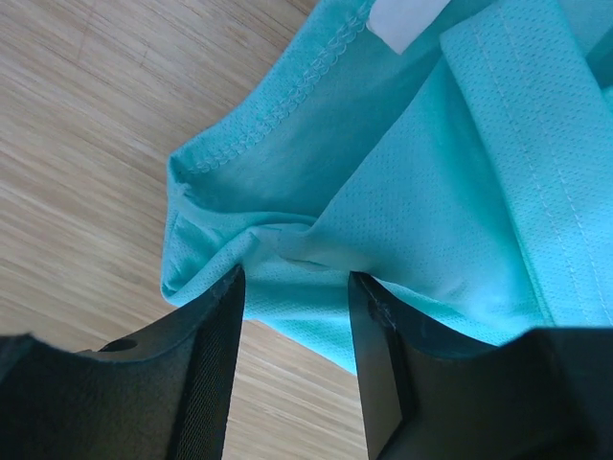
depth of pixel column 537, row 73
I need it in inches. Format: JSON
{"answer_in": 3.8}
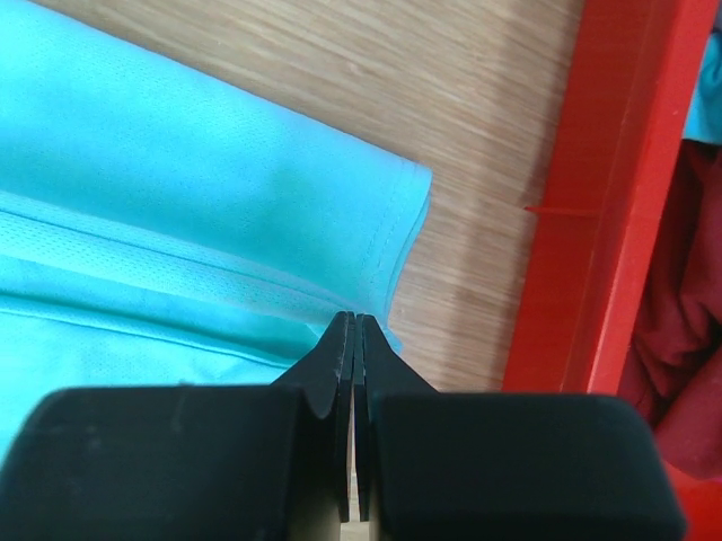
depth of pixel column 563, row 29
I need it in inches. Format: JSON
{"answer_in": 8.1}
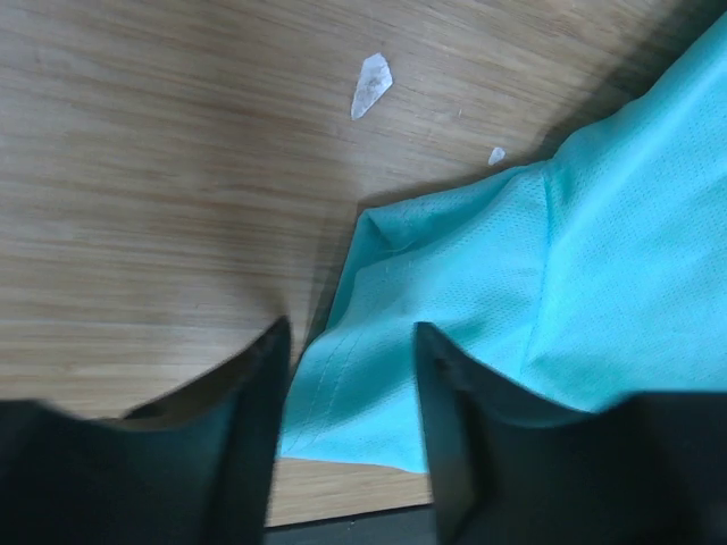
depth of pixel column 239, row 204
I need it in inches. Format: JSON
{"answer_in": 4.8}
